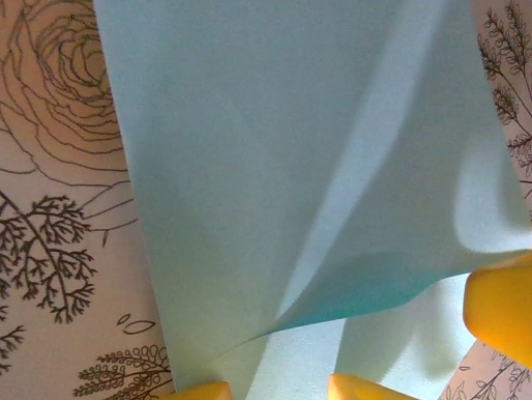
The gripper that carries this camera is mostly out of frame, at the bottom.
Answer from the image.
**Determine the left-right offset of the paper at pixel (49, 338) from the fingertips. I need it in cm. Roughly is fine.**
left 4

